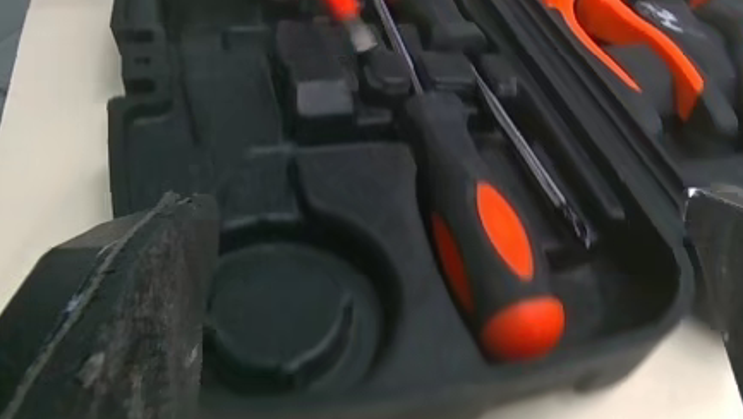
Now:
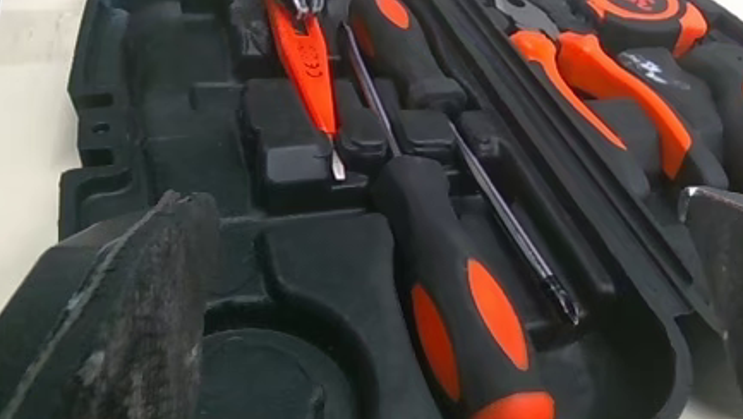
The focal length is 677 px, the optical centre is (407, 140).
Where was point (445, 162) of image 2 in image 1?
[465, 99]
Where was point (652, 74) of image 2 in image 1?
[668, 23]
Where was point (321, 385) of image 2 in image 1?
[349, 291]
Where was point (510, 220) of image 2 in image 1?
[526, 153]
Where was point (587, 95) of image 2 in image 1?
[604, 41]
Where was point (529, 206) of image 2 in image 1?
[545, 141]
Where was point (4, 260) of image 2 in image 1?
[57, 182]
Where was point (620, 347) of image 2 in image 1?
[627, 268]
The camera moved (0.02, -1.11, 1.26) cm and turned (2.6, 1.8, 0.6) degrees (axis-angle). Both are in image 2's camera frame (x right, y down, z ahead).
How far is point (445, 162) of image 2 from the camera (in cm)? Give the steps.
Match in image 1: (465, 99)
Lens distortion: small
Without the rotation = (465, 99) rotated by (-2.6, -1.8, -0.6) degrees = (443, 129)
Parallax in y = 129 - 162 = -33 px
Pixels from centre = 129 - 140 = -11 px
Depth = (focal length · move down - pixels from centre · move ahead) / parallax = (677 · (-1.11) - (-11) · 1.26) / (-33) = (-751.47 - (-13.86)) / (-33) = -737.61 / (-33) = 22.4 cm
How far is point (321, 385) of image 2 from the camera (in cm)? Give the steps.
Match in image 1: (349, 291)
Lens distortion: small
Without the rotation = (349, 291) rotated by (-2.6, -1.8, -0.6) degrees = (328, 325)
Parallax in y = 325 - 385 = -60 px
Pixels from centre = 325 - 140 = 185 px
Depth = (focal length · move down - pixels from centre · move ahead) / parallax = (677 · (-1.11) - 185 · 1.26) / (-60) = (-751.47 - 233.1) / (-60) = -984.57 / (-60) = 16.4 cm
